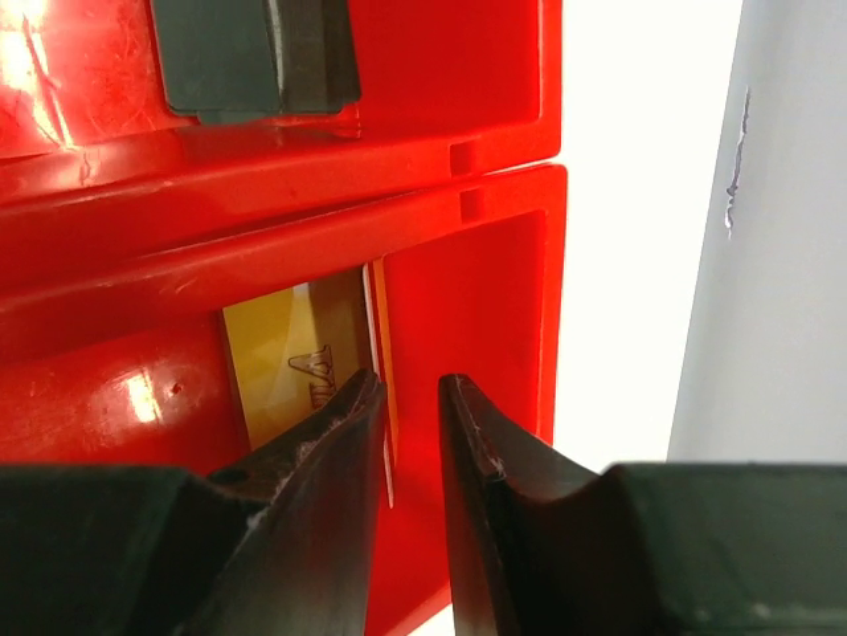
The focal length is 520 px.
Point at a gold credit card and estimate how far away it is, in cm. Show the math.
Pixel: (298, 338)
Edges: (236, 375), (368, 342)
Size in pixels = sqrt((368 - 236)^2 + (375 - 342)^2) = 136 px
Actual size ≈ 4.7 cm
Distance = focal length * actual size / size in pixels = 520 * 4.7 / 136 = 18.0 cm
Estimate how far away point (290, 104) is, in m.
0.157
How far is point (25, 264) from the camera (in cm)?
7.1
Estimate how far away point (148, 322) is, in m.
0.082
